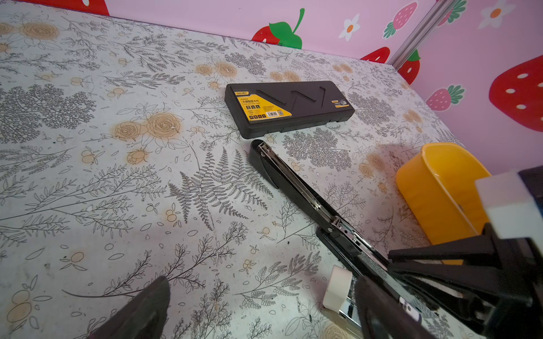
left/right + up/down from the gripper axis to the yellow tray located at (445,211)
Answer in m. It's 0.263m to the right and 0.074m down.
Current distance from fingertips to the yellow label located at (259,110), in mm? I'd put it at 246mm.
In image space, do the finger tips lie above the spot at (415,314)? Yes.
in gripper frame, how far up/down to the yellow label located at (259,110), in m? It's 0.043m up in the gripper's frame.
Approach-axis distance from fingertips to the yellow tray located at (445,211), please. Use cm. Approx. 15.8cm.
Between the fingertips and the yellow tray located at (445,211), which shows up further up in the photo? In the photo, the yellow tray located at (445,211) appears further up.
